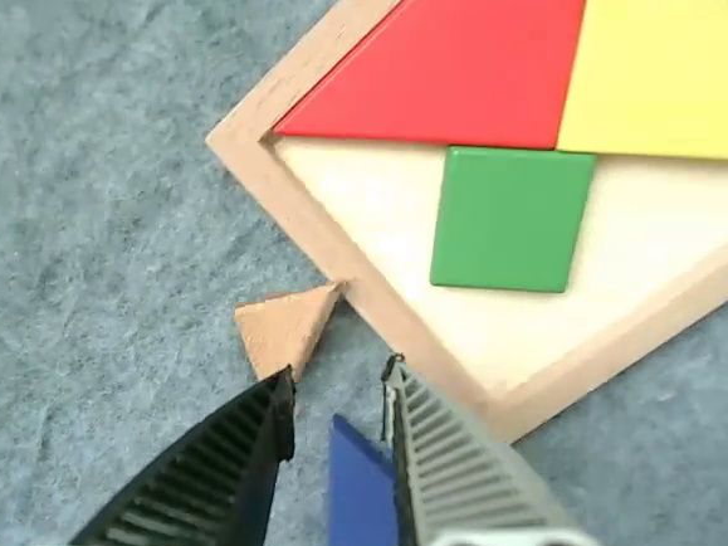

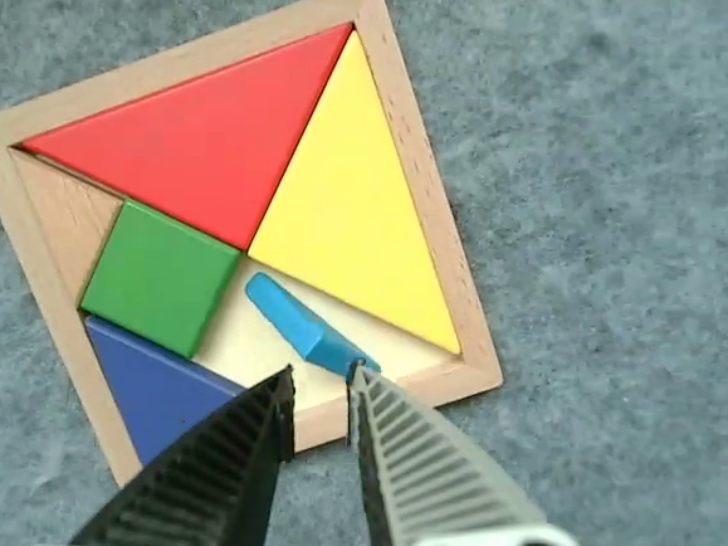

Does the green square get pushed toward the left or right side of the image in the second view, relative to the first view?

left

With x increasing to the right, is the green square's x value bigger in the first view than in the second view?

yes

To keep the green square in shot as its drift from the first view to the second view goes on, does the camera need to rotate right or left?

left

